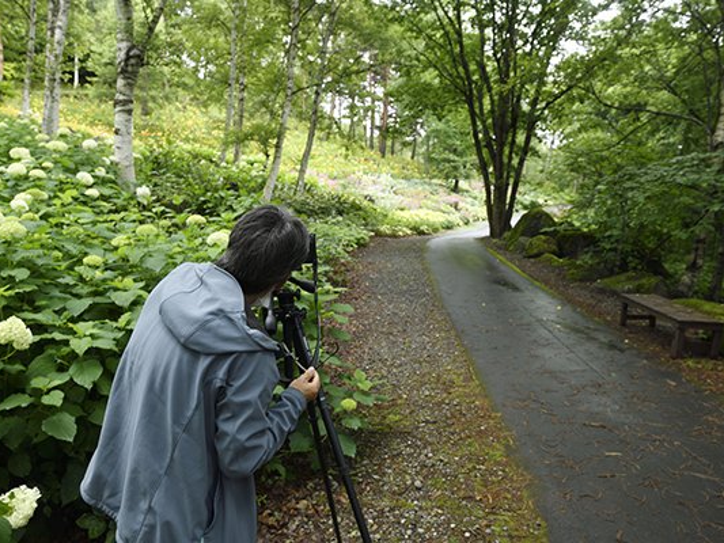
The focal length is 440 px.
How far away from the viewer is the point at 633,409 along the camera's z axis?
429 cm

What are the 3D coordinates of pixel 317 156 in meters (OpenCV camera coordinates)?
(-2.79, -7.08, 27.00)

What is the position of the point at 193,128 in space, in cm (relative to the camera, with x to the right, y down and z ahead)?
(-1004, -853, 2585)

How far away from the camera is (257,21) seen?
45.6 ft

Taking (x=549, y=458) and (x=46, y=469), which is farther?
(x=549, y=458)

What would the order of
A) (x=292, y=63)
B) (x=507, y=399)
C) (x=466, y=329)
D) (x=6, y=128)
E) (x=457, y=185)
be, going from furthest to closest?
(x=457, y=185) > (x=292, y=63) > (x=6, y=128) > (x=466, y=329) > (x=507, y=399)

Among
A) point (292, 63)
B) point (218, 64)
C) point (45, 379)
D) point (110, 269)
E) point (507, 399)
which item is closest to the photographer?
point (45, 379)

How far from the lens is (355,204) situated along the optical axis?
17.1 metres

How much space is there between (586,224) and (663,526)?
8341 mm

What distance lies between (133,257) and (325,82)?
10637 mm

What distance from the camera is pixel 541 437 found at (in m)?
3.76

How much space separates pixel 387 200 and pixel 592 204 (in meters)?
13.6

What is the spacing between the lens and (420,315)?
688 centimetres

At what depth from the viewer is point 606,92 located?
14.8 m

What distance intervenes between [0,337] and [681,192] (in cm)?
822

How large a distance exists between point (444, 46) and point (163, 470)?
16.1 metres

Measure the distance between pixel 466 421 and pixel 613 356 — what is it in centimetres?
278

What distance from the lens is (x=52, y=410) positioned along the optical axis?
7.35ft

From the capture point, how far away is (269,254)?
1501 mm

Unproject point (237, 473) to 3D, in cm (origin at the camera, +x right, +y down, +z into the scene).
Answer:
(-39, 63, 136)

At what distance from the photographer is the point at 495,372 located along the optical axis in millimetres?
4996

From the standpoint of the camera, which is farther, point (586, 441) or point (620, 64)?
point (620, 64)

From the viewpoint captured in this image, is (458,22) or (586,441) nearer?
(586,441)
